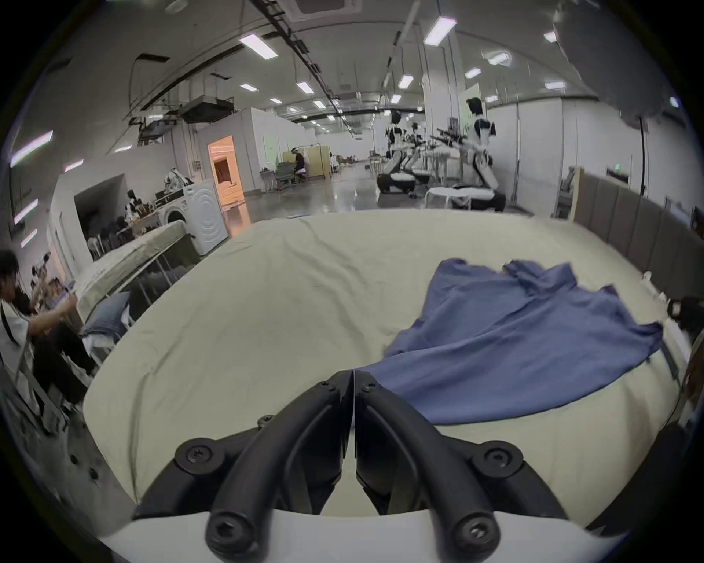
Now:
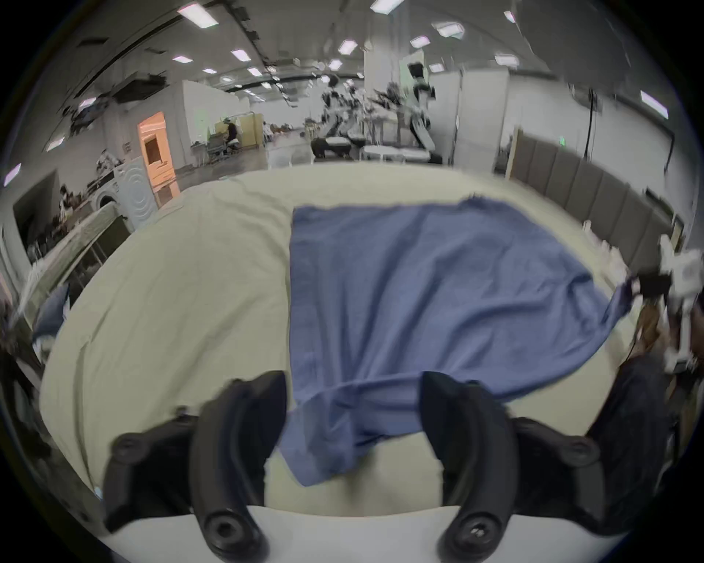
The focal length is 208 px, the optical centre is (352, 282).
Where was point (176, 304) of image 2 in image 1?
[243, 361]
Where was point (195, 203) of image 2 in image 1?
[264, 243]
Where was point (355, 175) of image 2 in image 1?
[423, 228]
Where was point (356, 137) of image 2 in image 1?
[420, 173]
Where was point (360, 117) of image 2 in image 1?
[423, 153]
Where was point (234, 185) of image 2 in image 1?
[303, 228]
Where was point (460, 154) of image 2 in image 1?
[523, 191]
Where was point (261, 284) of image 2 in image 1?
[329, 361]
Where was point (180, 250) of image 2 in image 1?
[248, 299]
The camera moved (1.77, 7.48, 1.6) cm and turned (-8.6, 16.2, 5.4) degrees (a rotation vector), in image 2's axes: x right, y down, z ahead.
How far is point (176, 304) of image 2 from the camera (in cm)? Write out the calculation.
In image 1: (243, 361)
Lens distortion: too large to triangulate
Depth by eye ≈ 23.6 cm
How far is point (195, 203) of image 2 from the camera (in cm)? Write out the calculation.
In image 1: (264, 243)
Lens distortion: too large to triangulate
Depth by eye ≈ 56.8 cm
